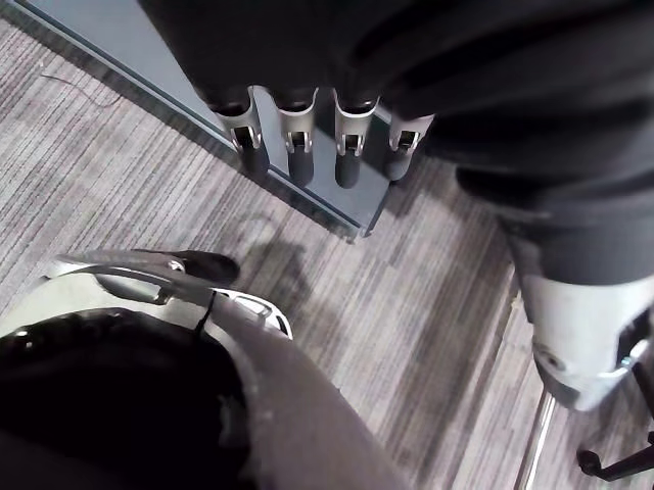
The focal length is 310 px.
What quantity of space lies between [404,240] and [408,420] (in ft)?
1.33

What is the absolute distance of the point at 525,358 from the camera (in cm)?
82.3

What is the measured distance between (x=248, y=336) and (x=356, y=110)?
108 mm

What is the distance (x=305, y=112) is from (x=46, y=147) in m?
0.59

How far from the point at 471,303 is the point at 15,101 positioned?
96.8 centimetres

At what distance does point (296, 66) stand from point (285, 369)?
4.28 inches

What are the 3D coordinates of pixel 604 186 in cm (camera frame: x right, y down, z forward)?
(5.1, -1.3, 5.9)

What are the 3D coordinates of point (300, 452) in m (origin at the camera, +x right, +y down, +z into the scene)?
(-0.011, 0.062, 0.097)

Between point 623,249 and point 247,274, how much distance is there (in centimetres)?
57.6

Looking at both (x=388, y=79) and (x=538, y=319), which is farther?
(x=538, y=319)

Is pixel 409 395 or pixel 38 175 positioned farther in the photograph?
pixel 409 395

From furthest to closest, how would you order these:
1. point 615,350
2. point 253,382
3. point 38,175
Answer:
point 38,175
point 253,382
point 615,350

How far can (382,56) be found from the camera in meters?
0.06

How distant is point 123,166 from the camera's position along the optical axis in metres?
0.53

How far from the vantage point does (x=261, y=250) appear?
605 mm

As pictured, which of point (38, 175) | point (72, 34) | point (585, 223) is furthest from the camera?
point (38, 175)

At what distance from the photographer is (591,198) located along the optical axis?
6.2 centimetres

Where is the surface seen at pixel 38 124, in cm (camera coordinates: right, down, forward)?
(-47.8, -21.1, 49.3)

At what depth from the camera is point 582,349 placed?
0.309 feet

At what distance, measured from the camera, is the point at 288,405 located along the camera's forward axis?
11.3 centimetres

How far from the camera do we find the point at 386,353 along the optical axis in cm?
69.0

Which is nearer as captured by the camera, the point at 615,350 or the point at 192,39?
the point at 192,39

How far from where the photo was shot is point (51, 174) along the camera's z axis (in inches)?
19.59
